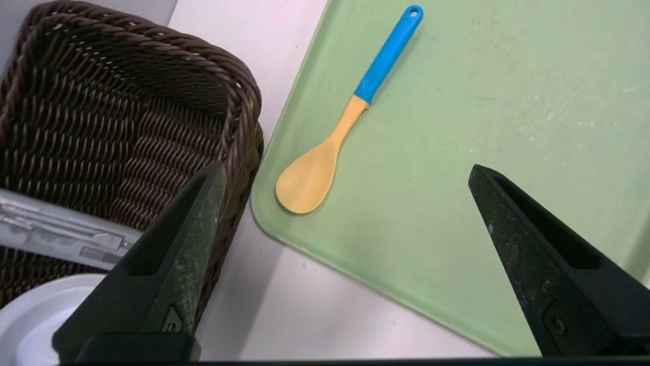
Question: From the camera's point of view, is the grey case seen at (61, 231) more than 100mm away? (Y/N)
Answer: Y.

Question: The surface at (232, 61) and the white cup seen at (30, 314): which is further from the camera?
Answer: The white cup seen at (30, 314).

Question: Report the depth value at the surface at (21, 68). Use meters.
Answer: 0.231m.

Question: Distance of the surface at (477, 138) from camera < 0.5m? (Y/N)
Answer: Y.

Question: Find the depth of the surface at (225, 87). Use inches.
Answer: 7.3in.

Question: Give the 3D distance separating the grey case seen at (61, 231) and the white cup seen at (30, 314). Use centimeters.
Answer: 7.5cm.

